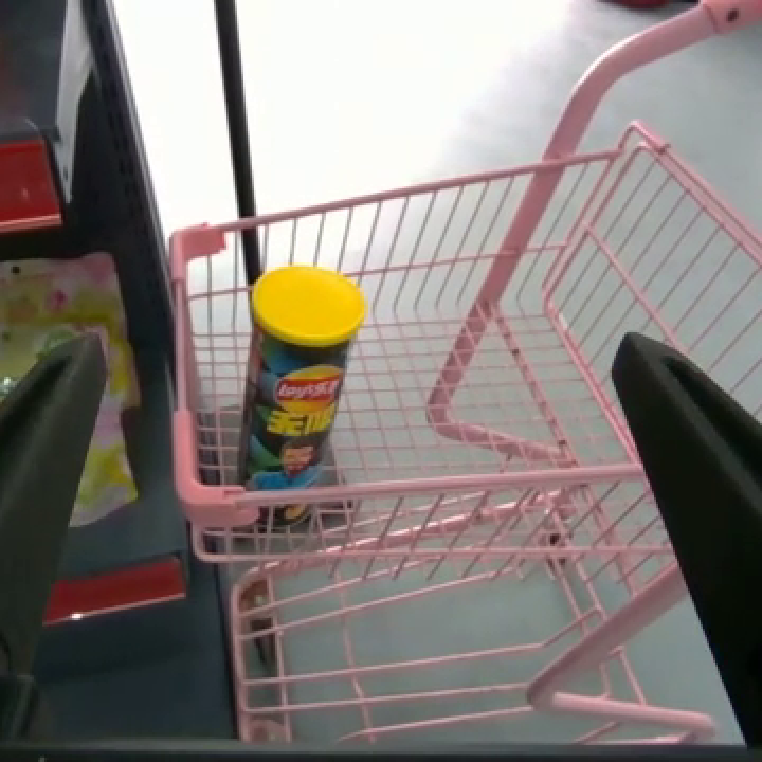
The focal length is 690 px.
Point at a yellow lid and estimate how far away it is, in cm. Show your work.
Position in the image: (307, 299)
Endpoints: (252, 306), (365, 306)
Size in the image = 365 − 252 = 113 px
Real size ≈ 6.6 cm
Distance = focal length × real size ÷ size in the image = 690 × 6.6 ÷ 113 = 40.3 cm
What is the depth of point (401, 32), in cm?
258.0
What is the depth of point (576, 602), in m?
1.112
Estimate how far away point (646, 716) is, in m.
0.763
